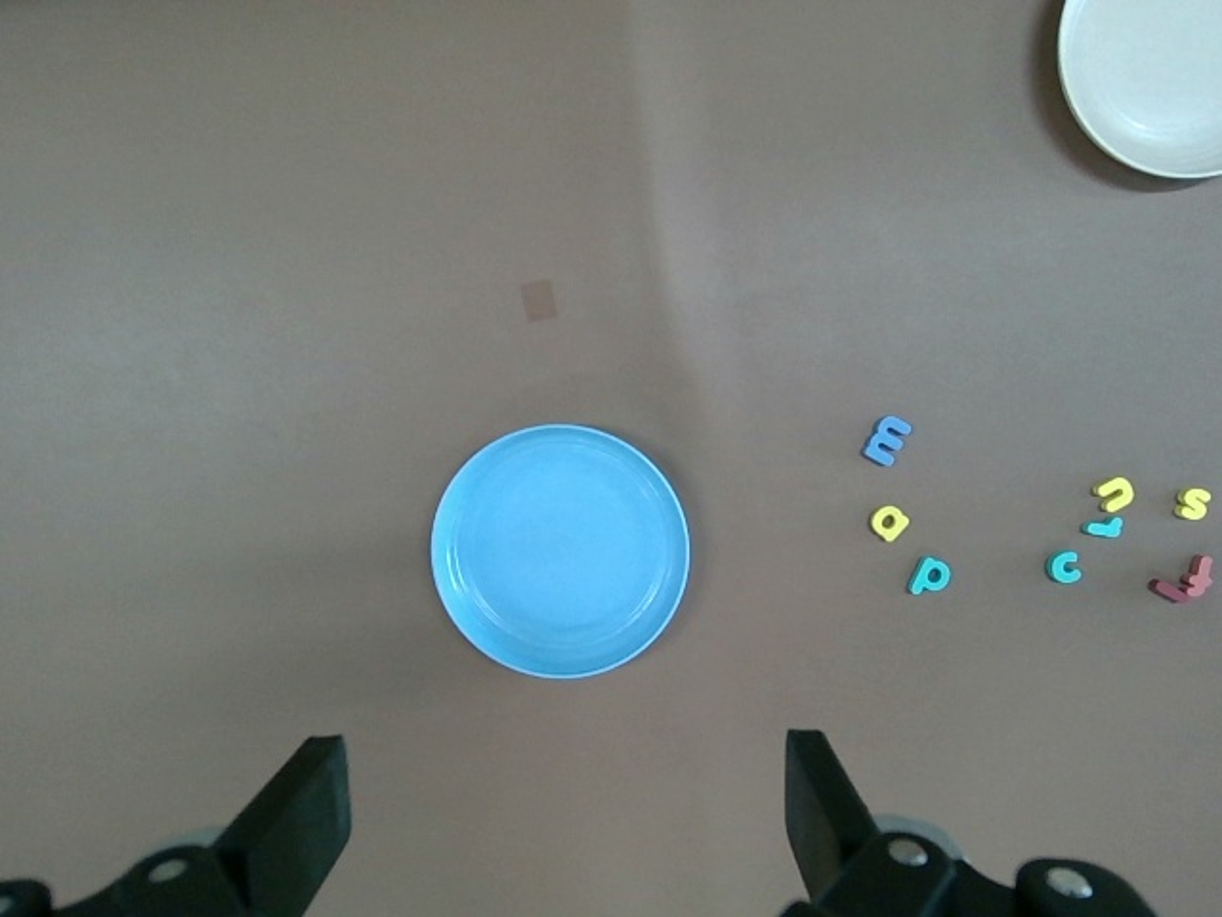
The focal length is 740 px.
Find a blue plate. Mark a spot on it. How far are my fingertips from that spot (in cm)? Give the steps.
Where the fingertips would meet: at (570, 746), depth ≈ 16.4 cm
Blue plate: at (562, 553), depth ≈ 58.4 cm
Ahead = object depth - fingertip depth = 58.4 - 16.4 = 42.0 cm
Right of the fingertips ≈ -3.3 cm
Down from the fingertips ≈ 0.6 cm
Straight-line distance = √(ahead² + right² + down²) = √(42.0² + (-3.3)² + 0.6²) = 42.1 cm
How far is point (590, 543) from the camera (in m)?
0.583
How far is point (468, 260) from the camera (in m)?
0.571
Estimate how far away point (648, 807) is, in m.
0.609
